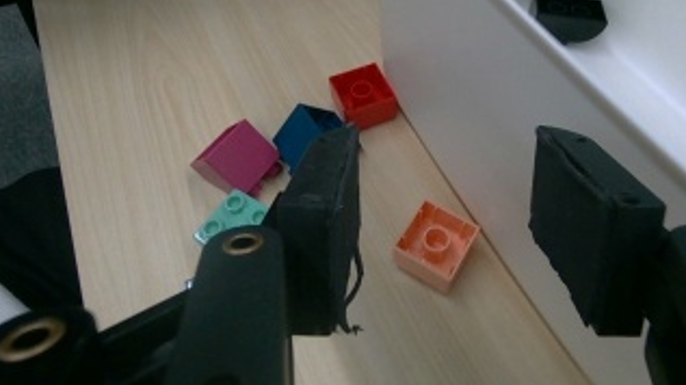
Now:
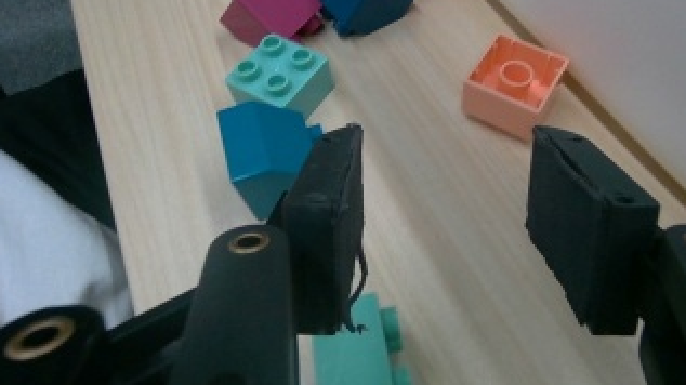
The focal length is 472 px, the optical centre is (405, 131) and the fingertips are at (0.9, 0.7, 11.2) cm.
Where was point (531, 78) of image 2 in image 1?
[448, 244]
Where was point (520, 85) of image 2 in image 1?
[439, 250]
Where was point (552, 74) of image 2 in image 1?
[466, 241]
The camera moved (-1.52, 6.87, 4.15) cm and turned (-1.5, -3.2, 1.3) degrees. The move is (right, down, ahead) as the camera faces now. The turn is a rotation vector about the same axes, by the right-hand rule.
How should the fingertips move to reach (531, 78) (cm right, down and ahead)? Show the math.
Same point in image 1: (448, 244)
Lens distortion: small
Corrected for the turn = (448, 244) rotated by (1.5, 3.2, -1.3) degrees = (477, 230)
Parallax in y = 230 - 78 = 152 px
Pixels from centre = 230 - 131 = 99 px
Depth = (focal length * move down - pixels from centre * move ahead) / parallax = (472 * 6.87 - 99 * 4.15) / 152 = (3242.64 - 410.85) / 152 = 2831.79 / 152 = 18.6 cm
Right of the camera = (x - centre x) * depth / focal length = (531 - 405) * 18.6 / 472 = 5.0 cm
Down from the camera = (y - centre y) * depth / focal length = (78 - 131) * 18.6 / 472 = -2.1 cm
Offset = (right, down, depth) - fingertips = (5.0, -2.1, 18.6) - (0.9, 0.7, 11.2) = (4.1, -2.8, 7.4) cm
Between the fingers? no
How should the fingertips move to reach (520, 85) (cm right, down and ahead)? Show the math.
Same point in image 1: (439, 250)
Lens distortion: small
Corrected for the turn = (439, 250) rotated by (1.5, 3.2, -1.3) degrees = (468, 236)
Parallax in y = 236 - 85 = 151 px
Pixels from centre = 236 - 131 = 105 px
Depth = (focal length * move down - pixels from centre * move ahead) / parallax = (472 * 6.87 - 105 * 4.15) / 151 = (3242.64 - 435.75) / 151 = 2806.89 / 151 = 18.6 cm
Right of the camera = (x - centre x) * depth / focal length = (520 - 405) * 18.6 / 472 = 4.5 cm
Down from the camera = (y - centre y) * depth / focal length = (85 - 131) * 18.6 / 472 = -1.8 cm
Offset = (right, down, depth) - fingertips = (4.5, -1.8, 18.6) - (0.9, 0.7, 11.2) = (3.6, -2.5, 7.4) cm
Between the fingers? no
